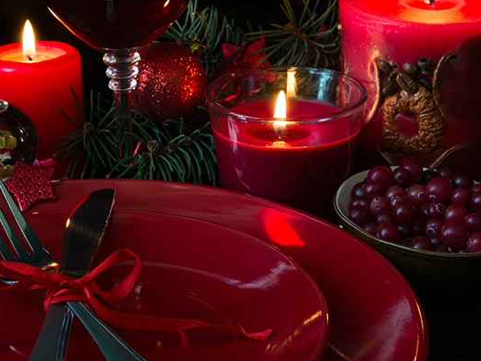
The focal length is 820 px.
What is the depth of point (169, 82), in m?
0.637
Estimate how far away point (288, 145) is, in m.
0.557
